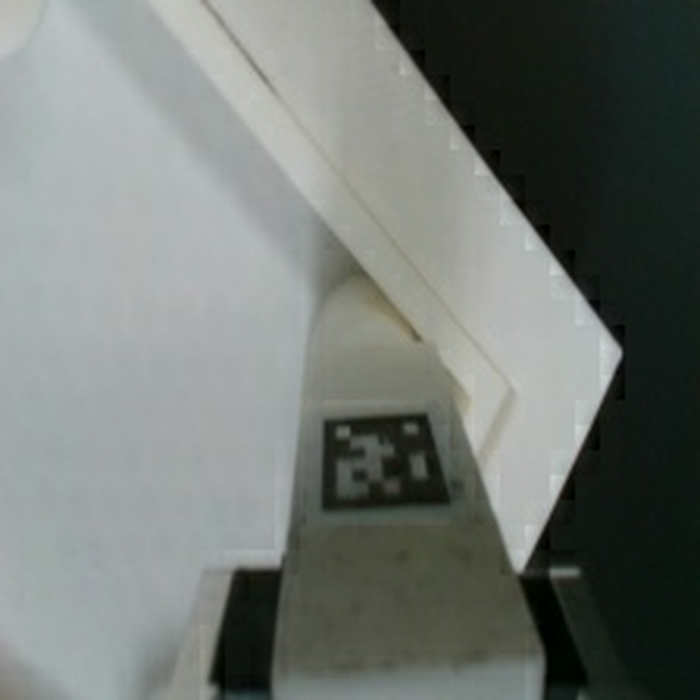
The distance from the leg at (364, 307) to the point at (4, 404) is 0.11 meters.
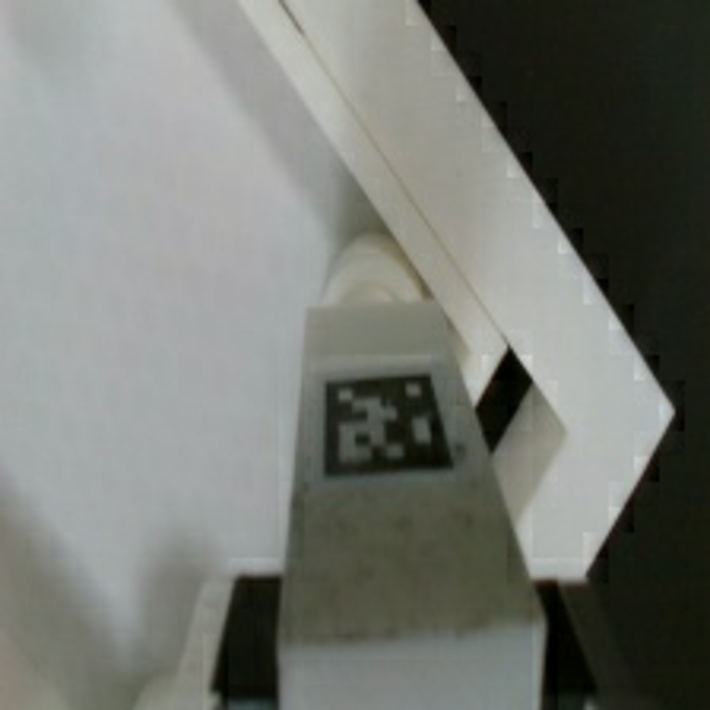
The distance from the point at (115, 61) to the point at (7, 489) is 0.09 meters.
